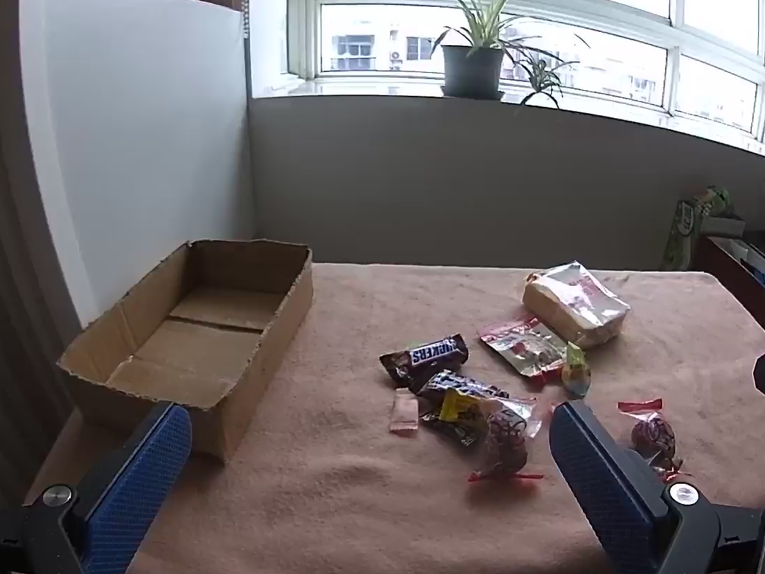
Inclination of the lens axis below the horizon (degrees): 30
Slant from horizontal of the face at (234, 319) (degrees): 2
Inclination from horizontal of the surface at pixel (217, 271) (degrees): 81
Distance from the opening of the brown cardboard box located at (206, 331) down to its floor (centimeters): 6.0
